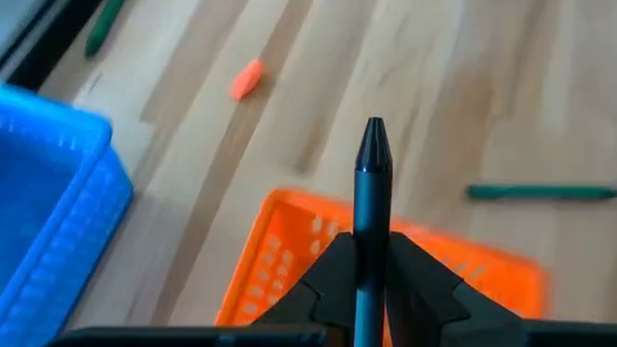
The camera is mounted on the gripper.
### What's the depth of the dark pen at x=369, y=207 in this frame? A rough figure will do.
93 mm

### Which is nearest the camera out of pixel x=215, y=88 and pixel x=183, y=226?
pixel x=183, y=226

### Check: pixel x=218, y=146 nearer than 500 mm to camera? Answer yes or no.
yes

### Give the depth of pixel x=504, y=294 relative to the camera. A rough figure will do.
139 mm

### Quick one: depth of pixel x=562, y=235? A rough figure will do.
195 mm

